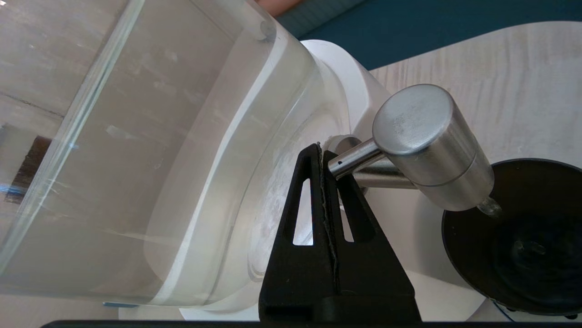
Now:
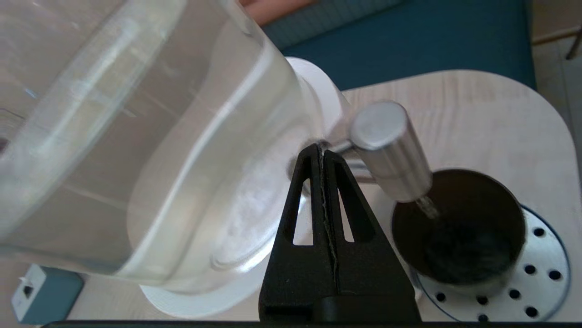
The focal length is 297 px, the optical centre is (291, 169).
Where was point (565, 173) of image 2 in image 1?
out of view
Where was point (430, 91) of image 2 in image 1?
[490, 54]
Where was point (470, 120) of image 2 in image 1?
[546, 85]
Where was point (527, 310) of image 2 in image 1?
out of view
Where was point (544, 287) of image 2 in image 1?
out of view
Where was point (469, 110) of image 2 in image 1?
[544, 72]
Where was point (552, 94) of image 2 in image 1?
out of view
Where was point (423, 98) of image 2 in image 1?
[481, 64]
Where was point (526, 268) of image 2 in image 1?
out of view
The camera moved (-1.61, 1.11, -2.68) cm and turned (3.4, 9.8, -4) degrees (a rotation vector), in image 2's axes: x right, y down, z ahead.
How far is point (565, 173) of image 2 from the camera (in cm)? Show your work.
In image 1: out of view, so can't triangulate
Estimated depth ~ 28.9 cm
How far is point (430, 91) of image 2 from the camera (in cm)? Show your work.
In image 1: (490, 54)
Lens distortion: small
With the camera's turn undone = (490, 54) rotated by (-3.4, -9.8, 4) degrees = (426, 94)
Disparity in x = 426 - 430 = -4 px, too small to triangulate
Estimated depth ~ 42.2 cm
